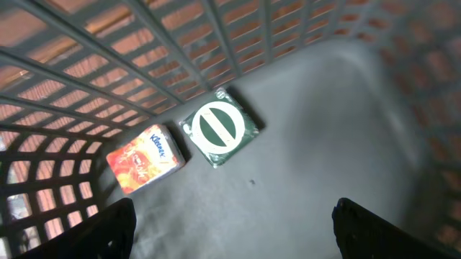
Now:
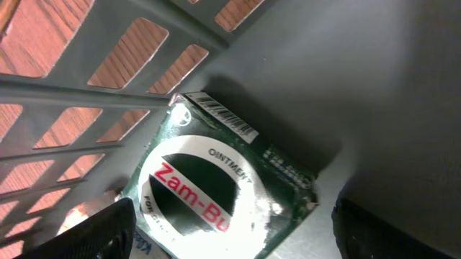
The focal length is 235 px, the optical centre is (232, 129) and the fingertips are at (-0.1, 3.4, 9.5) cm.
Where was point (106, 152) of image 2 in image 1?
[176, 104]
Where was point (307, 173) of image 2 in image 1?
[256, 126]
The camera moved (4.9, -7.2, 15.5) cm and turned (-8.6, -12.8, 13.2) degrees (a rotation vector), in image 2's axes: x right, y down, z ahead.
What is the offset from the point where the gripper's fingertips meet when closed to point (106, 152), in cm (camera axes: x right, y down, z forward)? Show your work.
Match in image 1: (176, 104)
Lens distortion: small
Without the rotation = (176, 104) rotated by (8.6, 12.8, -13.2) degrees = (220, 77)
Parallax in x = 220 - 106 = 114 px
Pixels from centre = 220 - 232 = -12 px
Depth = (focal length × move right - pixels from centre × move ahead) / parallax = (235 × 4.9 - (-12) × 15.5) / 114 = (1151.5 - (-186)) / 114 = 1337.5 / 114 = 11.7 cm
Right of the camera = (x - centre x) × depth / focal length = (106 - 232) × 11.7 / 235 = -6.3 cm
Down from the camera = (y - centre y) × depth / focal length = (152 - 129) × 11.7 / 235 = 1.1 cm
Offset = (right, down, depth) - fingertips = (-6.3, 1.1, 11.7) - (-0.1, 3.4, 9.5) = (-6.2, -2.3, 2.2) cm
Would the fingertips close on that exact spot? no
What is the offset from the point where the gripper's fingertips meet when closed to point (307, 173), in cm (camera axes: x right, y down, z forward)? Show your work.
Match in image 1: (256, 126)
Lens distortion: small
Without the rotation = (256, 126) rotated by (8.6, 12.8, -13.2) degrees = (306, 77)
Parallax in y = 77 - 173 = -96 px
Pixels from centre = 77 - 129 = -52 px
Depth = (focal length × move down - pixels from centre × move ahead) / parallax = (235 × (-7.2) - (-52) × 15.5) / (-96) = (-1692 - (-806)) / (-96) = -886 / (-96) = 9.2 cm
Right of the camera = (x - centre x) × depth / focal length = (307 - 232) × 9.2 / 235 = 2.9 cm
Down from the camera = (y - centre y) × depth / focal length = (173 - 129) × 9.2 / 235 = 1.7 cm
Offset = (right, down, depth) - fingertips = (2.9, 1.7, 9.2) - (-0.1, 3.4, 9.5) = (3.0, -1.7, -0.3) cm
Would the fingertips close on that exact spot? maybe
